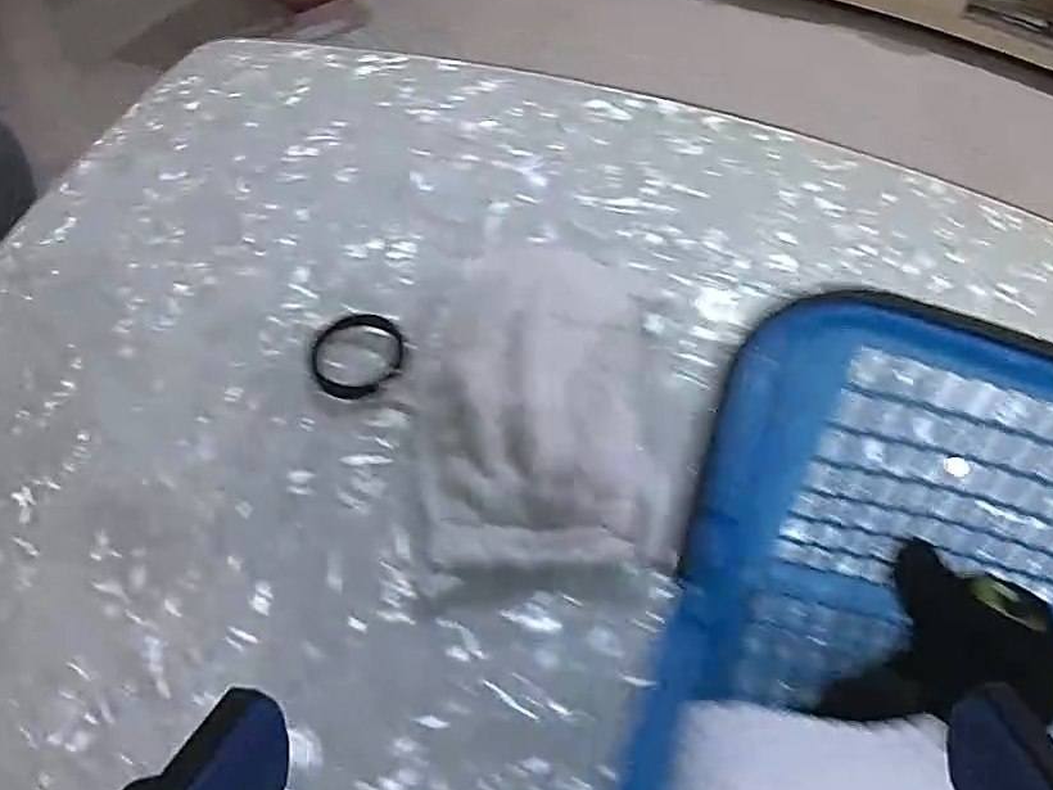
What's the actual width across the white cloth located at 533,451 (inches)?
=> Width-wise, the white cloth located at 533,451 comes in at 3.7 inches.
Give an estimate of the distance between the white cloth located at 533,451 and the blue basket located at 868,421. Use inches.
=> distance from the white cloth located at 533,451 to the blue basket located at 868,421 is roughly 5.1 inches
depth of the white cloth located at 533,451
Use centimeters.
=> In camera coordinates, the white cloth located at 533,451 has a depth of 29.6 centimeters.
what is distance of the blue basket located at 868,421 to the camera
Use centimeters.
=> The z-distance from the camera to the blue basket located at 868,421 is 22.5 centimeters.
